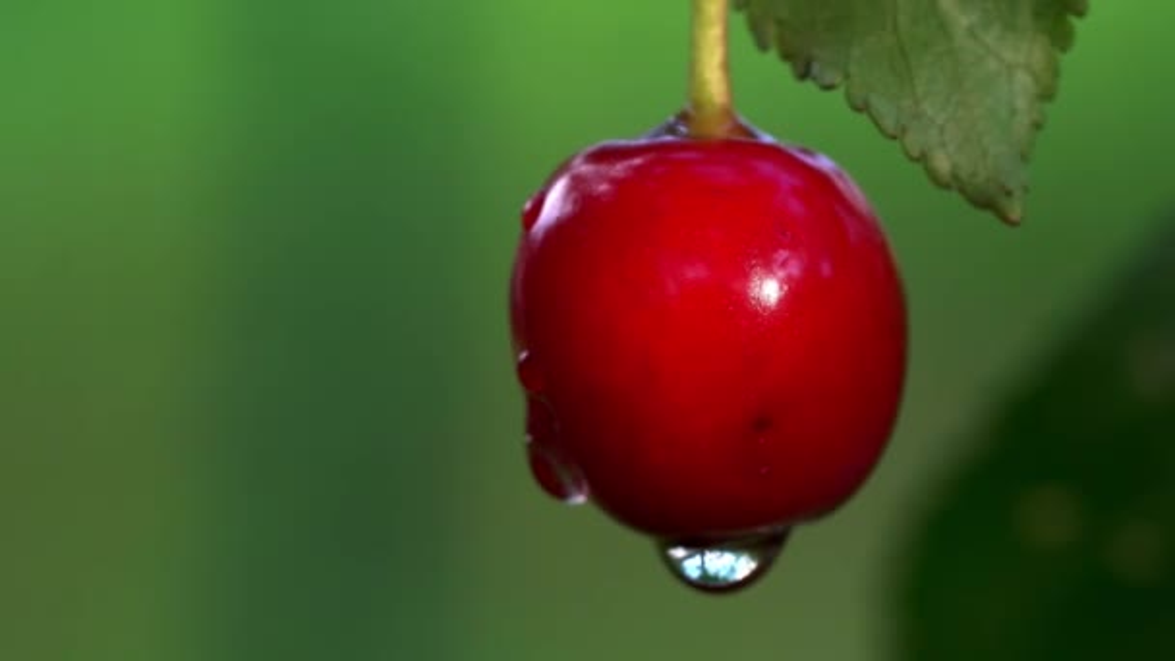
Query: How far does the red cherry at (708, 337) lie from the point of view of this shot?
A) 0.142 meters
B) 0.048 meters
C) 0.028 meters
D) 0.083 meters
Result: A
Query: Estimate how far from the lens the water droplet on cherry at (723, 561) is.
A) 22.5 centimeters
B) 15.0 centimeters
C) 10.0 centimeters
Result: B
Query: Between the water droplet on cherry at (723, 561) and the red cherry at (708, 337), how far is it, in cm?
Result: 1.4 centimeters
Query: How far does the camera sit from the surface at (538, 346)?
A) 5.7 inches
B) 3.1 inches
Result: A
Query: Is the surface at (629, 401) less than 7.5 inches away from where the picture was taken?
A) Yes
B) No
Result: A
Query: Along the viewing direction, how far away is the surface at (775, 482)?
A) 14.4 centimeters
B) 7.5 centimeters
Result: A
